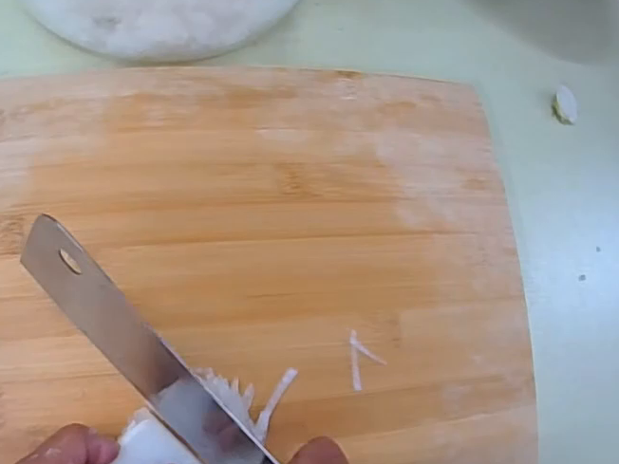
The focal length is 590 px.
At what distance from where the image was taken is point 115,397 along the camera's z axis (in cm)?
24.4

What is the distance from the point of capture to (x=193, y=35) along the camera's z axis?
0.969 feet

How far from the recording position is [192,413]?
0.240m

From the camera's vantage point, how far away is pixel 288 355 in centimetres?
27.4

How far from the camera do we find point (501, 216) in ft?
1.126

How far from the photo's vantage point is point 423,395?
0.965 feet

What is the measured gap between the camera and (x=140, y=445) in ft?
0.727

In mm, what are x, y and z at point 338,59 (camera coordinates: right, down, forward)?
(22, -108, 359)

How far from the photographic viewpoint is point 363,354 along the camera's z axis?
28.8 cm

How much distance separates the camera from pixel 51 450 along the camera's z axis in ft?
0.606
